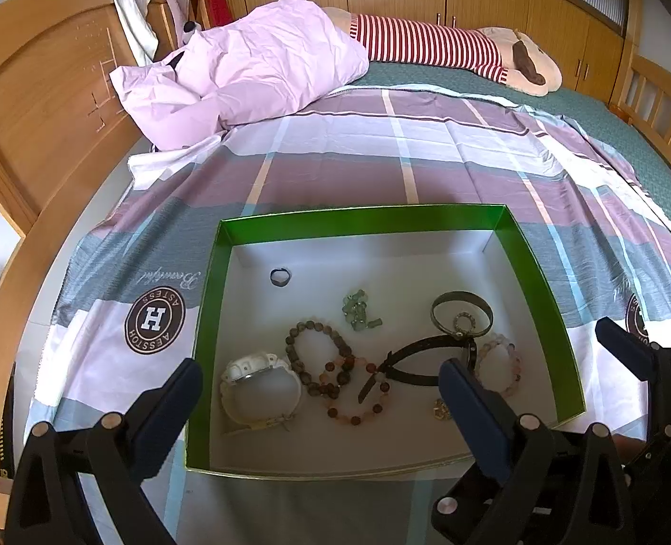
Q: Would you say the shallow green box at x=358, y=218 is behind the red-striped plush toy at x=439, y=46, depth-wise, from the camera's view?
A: no
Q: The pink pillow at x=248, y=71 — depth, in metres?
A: roughly 0.444 metres
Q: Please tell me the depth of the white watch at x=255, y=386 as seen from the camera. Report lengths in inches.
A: roughly 8.9 inches
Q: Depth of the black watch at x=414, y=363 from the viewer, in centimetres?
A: roughly 23.4 centimetres
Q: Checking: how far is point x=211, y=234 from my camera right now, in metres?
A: roughly 0.331 metres
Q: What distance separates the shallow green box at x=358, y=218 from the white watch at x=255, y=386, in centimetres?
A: roughly 17.0 centimetres
